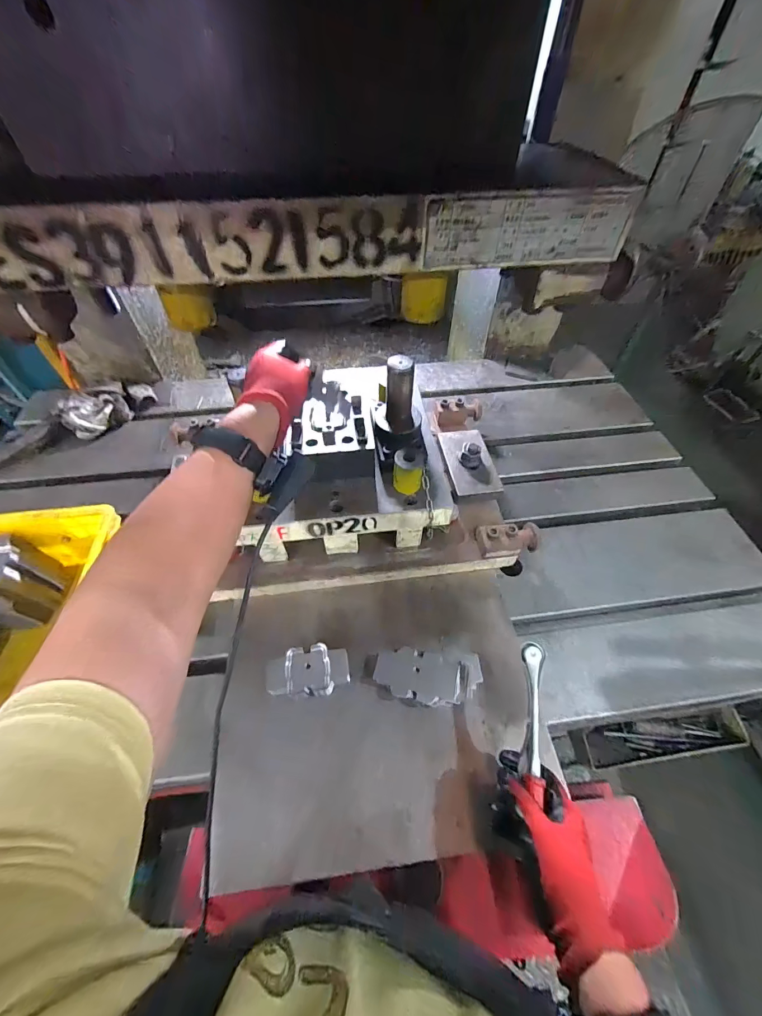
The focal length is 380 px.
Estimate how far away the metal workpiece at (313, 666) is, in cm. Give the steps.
Edges: (266, 671), (350, 672)
Physical size ≈ 11.4 cm
Apparent size = √((350 - 266)² + (672 - 671)²) = 84 px
Distance = focal length × physical size / apparent size = 380 × 11.4 / 84 = 51.6 cm
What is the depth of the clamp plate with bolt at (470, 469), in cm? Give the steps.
Edges: (461, 430), (482, 497)
Physical size ≈ 12.5 cm
Apparent size = √((482 - 461)² + (497 - 430)²) = 70 px
Distance = focal length × physical size / apparent size = 380 × 12.5 / 70 = 67.9 cm
